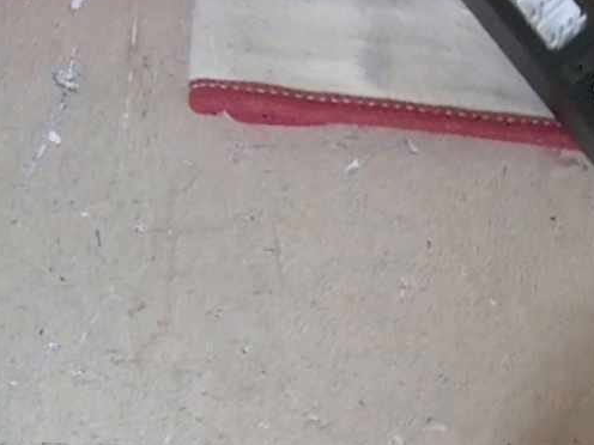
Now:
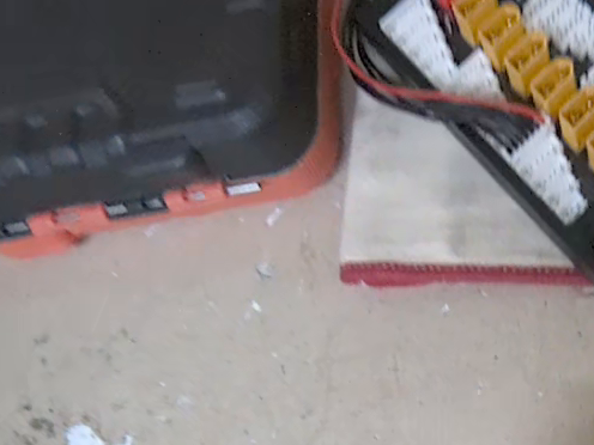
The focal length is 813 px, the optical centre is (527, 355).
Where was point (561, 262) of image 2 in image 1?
[533, 110]
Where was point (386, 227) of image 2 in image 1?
[264, 29]
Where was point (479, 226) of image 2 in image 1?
[411, 42]
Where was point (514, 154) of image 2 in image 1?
out of view
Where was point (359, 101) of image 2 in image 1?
out of view
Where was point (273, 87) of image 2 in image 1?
out of view
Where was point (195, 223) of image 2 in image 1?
out of view
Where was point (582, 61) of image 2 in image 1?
out of view
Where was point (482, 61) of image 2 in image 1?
out of view
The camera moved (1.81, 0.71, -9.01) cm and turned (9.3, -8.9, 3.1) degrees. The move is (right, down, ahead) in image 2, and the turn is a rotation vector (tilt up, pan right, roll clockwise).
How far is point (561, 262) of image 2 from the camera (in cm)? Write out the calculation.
In image 1: (533, 110)
Lens distortion: small, but non-square pixels can throw off triangulation
Depth ≈ 29.1 cm
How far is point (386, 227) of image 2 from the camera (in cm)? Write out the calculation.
In image 1: (264, 29)
Lens distortion: small, but non-square pixels can throw off triangulation
Depth ≈ 30.2 cm
